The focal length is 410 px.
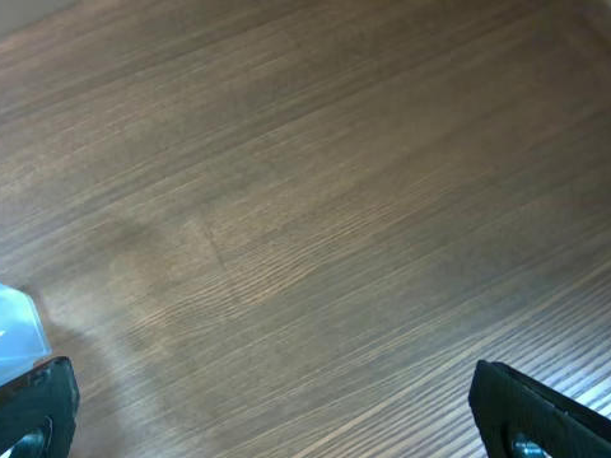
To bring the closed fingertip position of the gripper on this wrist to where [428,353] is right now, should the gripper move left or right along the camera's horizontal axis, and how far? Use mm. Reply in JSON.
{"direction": "right", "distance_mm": 107}

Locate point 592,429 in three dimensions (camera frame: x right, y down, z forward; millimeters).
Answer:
(44, 31, 65)

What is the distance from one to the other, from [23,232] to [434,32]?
1.505ft

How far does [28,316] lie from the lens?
33.8 centimetres

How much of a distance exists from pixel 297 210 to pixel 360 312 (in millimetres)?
107

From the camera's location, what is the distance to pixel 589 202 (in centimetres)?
38.7

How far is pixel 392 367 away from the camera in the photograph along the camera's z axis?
0.34m

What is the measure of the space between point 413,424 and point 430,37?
0.38m

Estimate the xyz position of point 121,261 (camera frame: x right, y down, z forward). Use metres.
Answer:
(-0.168, 0.030, 0.367)

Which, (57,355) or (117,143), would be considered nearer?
(57,355)

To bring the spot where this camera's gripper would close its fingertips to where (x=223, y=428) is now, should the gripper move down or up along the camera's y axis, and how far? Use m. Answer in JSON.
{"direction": "down", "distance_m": 0.126}

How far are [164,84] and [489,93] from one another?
33.0cm

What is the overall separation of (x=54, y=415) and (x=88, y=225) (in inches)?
13.16

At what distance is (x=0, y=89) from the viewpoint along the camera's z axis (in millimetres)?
417

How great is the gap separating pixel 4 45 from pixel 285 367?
45.6 cm

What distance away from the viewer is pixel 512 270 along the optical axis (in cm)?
36.9

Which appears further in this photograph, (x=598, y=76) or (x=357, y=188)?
(x=598, y=76)

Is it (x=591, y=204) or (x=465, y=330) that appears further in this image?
(x=591, y=204)

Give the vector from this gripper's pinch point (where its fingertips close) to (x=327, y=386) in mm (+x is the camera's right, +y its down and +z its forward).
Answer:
(23, 94, 245)

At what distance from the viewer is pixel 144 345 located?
1.138 ft

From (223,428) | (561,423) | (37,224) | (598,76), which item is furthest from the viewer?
(598,76)

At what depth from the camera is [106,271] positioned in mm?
364

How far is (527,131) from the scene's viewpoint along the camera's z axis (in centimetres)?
40.7

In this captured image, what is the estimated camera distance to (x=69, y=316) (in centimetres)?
35.3

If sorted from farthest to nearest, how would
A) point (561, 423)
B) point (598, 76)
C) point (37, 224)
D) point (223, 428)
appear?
point (598, 76), point (37, 224), point (223, 428), point (561, 423)

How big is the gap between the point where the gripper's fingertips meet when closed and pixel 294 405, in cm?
26.4

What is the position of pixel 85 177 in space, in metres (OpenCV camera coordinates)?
(-0.214, -0.050, 0.390)
